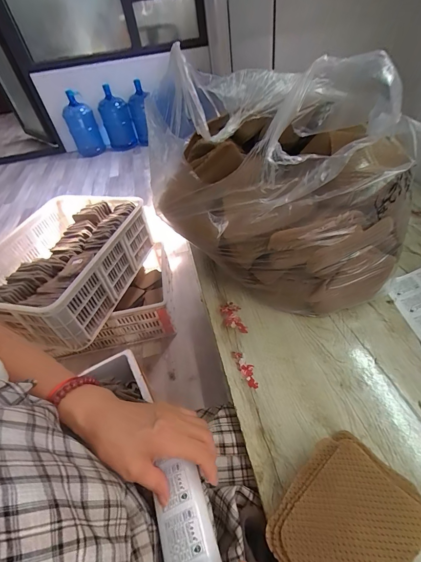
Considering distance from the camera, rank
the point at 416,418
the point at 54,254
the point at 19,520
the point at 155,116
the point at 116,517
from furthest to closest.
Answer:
the point at 54,254, the point at 155,116, the point at 416,418, the point at 116,517, the point at 19,520

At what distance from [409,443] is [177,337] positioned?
0.886m

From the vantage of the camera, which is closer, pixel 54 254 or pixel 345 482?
pixel 345 482

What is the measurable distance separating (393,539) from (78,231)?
1217mm

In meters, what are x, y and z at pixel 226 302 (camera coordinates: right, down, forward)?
(0.031, 0.041, 0.501)

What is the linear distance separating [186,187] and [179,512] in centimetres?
37.3

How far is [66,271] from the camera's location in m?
0.943

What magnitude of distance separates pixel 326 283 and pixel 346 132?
0.679 ft

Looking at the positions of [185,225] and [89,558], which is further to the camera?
[185,225]

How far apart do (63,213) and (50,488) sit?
1.405m

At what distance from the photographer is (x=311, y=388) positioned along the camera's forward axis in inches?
14.27

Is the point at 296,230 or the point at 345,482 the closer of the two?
the point at 345,482

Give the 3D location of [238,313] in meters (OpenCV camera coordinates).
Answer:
(0.049, 0.058, 0.480)

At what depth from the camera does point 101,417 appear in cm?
26.8

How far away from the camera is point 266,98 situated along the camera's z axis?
1.591ft

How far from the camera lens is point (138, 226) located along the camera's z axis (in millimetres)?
1198

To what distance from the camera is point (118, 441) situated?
24.8 cm

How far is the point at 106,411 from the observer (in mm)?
274

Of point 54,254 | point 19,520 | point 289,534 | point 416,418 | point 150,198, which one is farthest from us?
point 150,198

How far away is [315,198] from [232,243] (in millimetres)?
118

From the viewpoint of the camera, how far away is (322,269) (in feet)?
1.265

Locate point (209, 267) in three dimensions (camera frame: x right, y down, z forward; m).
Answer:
(-0.001, -0.025, 0.582)

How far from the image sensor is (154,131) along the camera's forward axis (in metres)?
0.418
